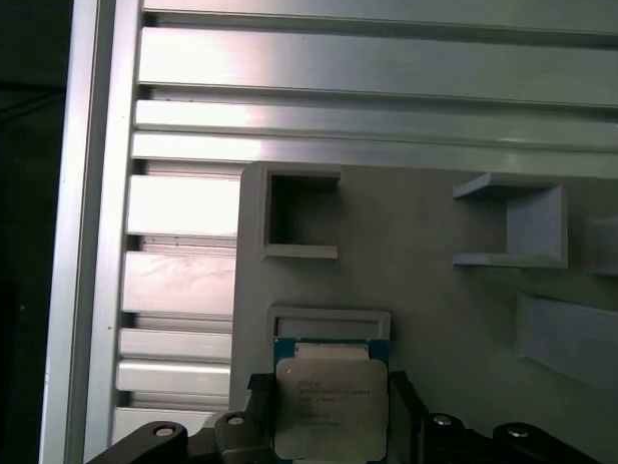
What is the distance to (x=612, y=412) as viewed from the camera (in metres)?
0.197

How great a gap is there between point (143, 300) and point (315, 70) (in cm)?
15.0

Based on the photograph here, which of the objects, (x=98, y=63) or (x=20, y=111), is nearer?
(x=98, y=63)

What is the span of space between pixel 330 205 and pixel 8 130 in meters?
1.226

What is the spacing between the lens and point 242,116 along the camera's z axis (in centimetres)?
21.0

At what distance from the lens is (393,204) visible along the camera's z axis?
201 mm

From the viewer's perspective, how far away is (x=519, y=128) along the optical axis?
0.211 meters

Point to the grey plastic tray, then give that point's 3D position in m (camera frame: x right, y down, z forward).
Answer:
(438, 299), at (0.064, 0.033, 0.198)

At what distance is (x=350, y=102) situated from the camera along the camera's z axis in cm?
21.1

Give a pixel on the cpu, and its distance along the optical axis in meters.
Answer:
(324, 406), 0.149 meters

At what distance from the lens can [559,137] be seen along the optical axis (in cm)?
21.1

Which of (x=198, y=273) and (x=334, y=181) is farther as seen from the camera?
(x=198, y=273)

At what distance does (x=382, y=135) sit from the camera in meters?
0.210

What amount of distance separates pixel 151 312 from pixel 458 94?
0.647 ft

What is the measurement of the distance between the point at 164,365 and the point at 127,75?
0.153 metres

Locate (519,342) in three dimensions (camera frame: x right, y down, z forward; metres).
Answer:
(0.104, 0.055, 0.196)

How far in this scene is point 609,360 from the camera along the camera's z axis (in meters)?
0.140

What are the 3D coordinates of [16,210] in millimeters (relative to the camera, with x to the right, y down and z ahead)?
(-788, -57, 1055)
